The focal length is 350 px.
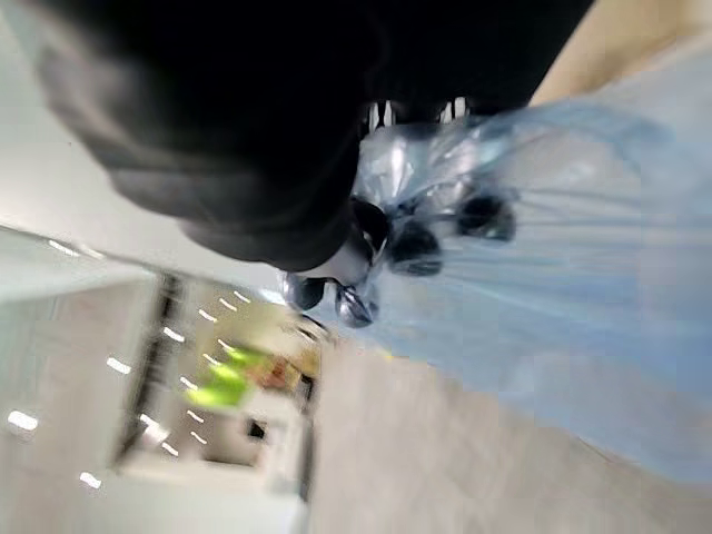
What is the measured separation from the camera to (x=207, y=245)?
6.2 cm

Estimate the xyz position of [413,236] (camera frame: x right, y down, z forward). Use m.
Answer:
(0.020, -0.013, 0.094)

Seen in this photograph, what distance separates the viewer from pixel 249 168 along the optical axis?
48 millimetres

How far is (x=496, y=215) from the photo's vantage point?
147mm

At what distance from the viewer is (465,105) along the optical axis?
0.08 meters

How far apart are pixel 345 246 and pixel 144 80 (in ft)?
0.16

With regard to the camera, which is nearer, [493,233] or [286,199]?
[286,199]

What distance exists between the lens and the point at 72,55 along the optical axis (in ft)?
0.12

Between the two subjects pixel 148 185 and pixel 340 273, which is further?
pixel 340 273

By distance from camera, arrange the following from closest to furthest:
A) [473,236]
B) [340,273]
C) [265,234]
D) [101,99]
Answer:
[101,99], [265,234], [340,273], [473,236]

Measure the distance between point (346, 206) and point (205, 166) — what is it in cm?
3.0

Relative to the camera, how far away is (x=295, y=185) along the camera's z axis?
5.3 centimetres

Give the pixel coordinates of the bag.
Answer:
[580, 278]

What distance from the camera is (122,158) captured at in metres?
0.04

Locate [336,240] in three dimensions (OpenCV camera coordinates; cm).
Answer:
(-0.1, -0.9, 7.4)

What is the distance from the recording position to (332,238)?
0.07m

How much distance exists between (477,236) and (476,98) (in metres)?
0.09
